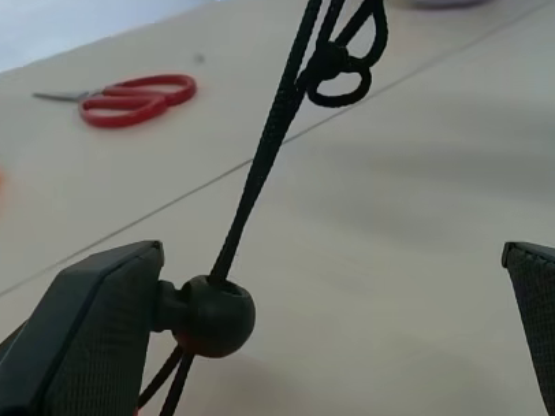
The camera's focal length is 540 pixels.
Prompt: Depth estimate for pixel (66, 111), please. Answer in inches. Roughly is fine.
Response: approx. 17 inches

Prompt: In terms of depth, which comes first from the camera: pixel (213, 323) or pixel (93, 289)?
Response: pixel (93, 289)

Prompt: What's the depth of pixel (67, 307) in this frame? Answer in inches. Roughly is fine.
Response: approx. 3 inches

